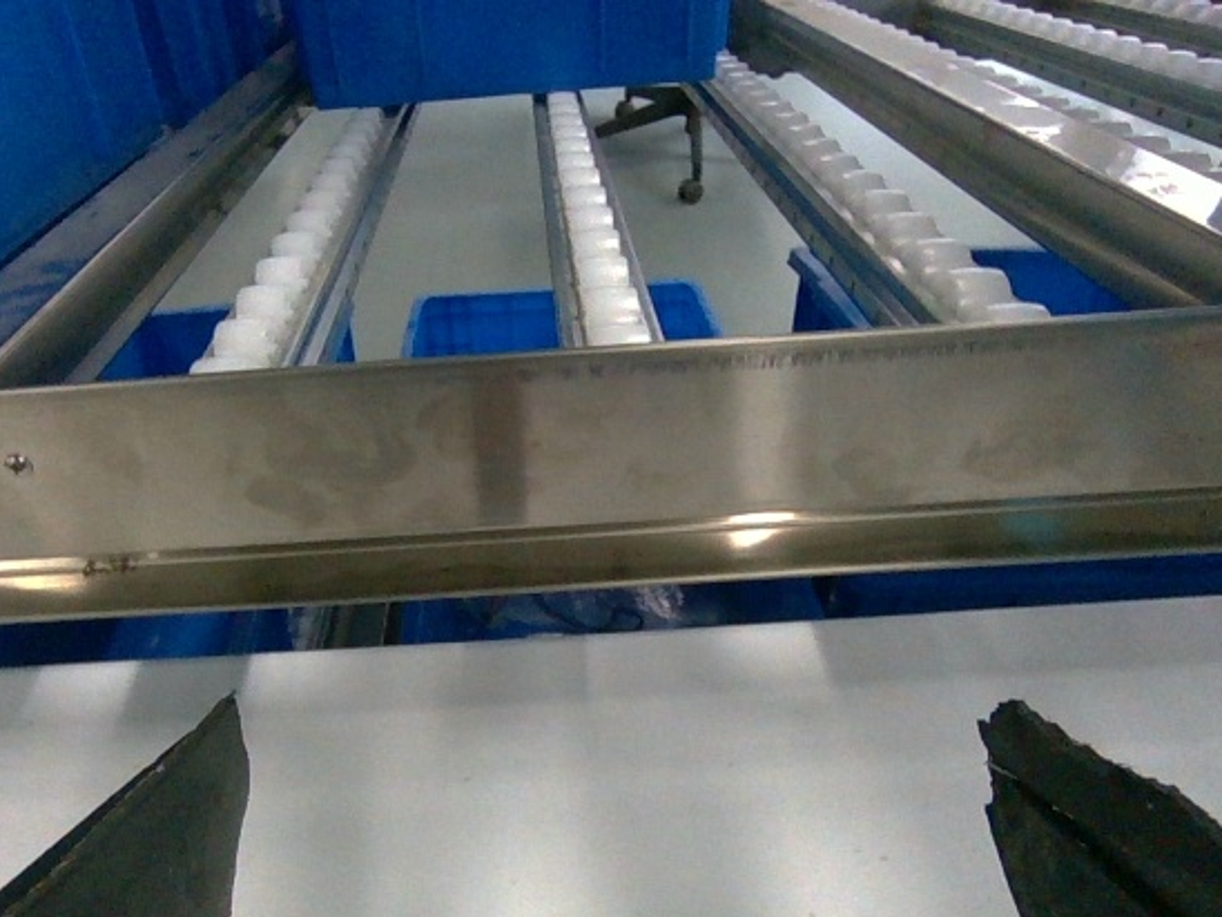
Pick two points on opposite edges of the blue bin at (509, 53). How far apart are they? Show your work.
Physical size ~ 31.7 cm
Endpoints: (302, 53), (714, 53)
Apparent size = 714 - 302 = 412 px
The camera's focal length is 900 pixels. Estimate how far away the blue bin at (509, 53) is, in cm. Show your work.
Distance = focal length * physical size / apparent size = 900 * 31.7 / 412 = 69.2 cm
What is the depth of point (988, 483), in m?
0.296
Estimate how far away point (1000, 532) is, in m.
0.309
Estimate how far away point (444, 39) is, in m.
0.680
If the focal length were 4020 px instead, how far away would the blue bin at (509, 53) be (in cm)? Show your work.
Distance = focal length * physical size / apparent size = 4020 * 31.7 / 412 = 309.3 cm
